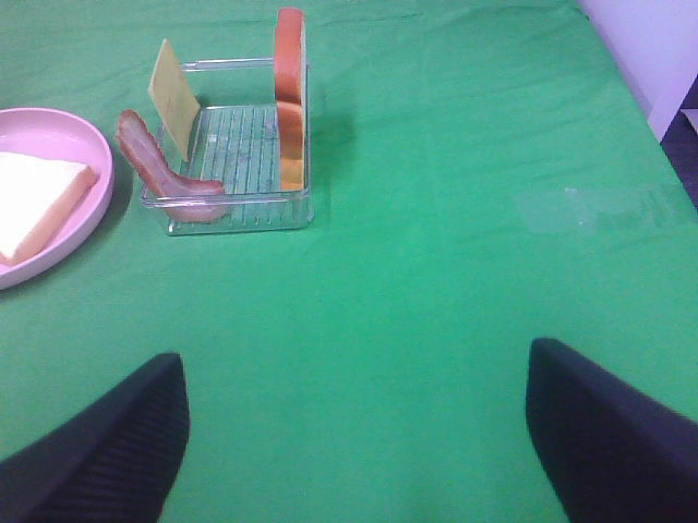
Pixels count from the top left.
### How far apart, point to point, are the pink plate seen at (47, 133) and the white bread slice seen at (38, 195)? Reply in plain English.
They're about 10 cm apart.

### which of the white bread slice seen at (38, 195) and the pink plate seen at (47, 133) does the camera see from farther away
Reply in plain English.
That's the pink plate.

